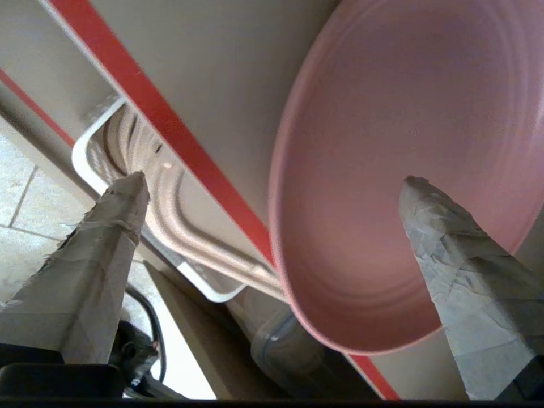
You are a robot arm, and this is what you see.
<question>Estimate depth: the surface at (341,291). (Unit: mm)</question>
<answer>Roughly 189 millimetres.</answer>
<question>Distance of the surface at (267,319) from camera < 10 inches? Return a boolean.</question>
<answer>False</answer>
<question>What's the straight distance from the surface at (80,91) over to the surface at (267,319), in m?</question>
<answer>Roughly 0.390 metres.</answer>
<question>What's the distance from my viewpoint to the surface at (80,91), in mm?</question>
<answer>Roughly 464 millimetres.</answer>
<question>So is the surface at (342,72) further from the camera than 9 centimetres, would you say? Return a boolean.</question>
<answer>True</answer>
